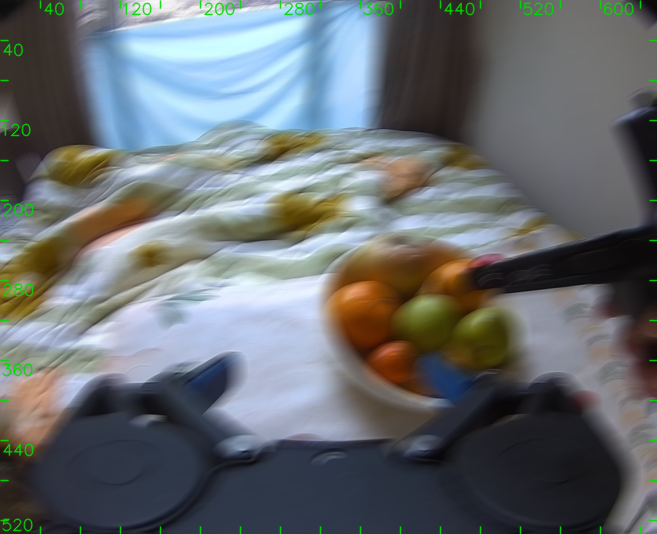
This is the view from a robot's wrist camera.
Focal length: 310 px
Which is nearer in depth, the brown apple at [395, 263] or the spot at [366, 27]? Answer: The brown apple at [395, 263]
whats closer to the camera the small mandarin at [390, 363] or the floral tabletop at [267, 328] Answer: The small mandarin
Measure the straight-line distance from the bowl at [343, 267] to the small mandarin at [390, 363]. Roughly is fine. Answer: 0.11 metres
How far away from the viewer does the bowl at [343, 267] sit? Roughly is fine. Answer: 0.29 metres
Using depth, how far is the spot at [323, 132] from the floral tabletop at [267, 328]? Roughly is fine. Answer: 0.98 metres
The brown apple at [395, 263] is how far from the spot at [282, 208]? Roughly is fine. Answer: 0.45 metres
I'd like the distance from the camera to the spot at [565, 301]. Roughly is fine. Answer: 0.32 metres
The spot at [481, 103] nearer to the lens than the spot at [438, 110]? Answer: Yes
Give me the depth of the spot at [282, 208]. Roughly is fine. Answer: 0.66 metres
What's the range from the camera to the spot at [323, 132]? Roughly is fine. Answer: 1.04 metres
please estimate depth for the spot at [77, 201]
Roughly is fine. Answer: 0.65 metres
